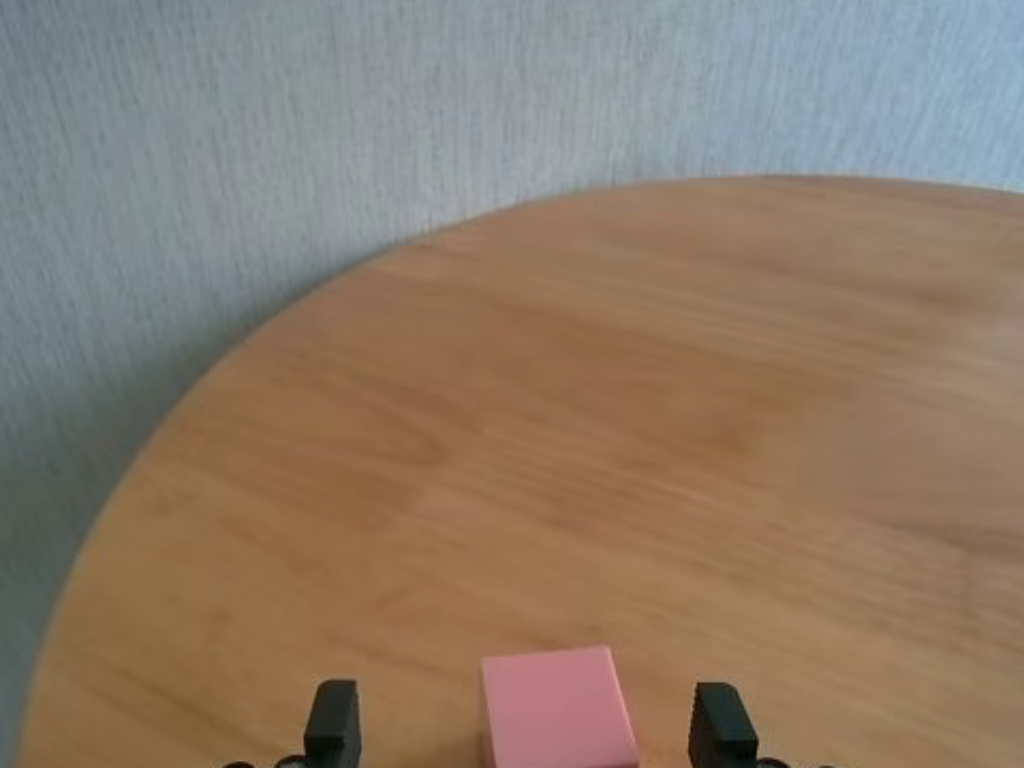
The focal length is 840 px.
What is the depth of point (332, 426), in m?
0.307
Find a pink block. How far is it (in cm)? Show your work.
Location: (561, 758)
Opposite edges: (487, 751), (633, 736)
Apparent size = √((633 − 487)² + (751 − 736)²) = 147 px
Physical size ≈ 3.1 cm
Depth = focal length × physical size ÷ apparent size = 840 × 3.1 ÷ 147 = 17.7 cm
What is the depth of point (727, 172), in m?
0.539
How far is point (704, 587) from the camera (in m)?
0.248
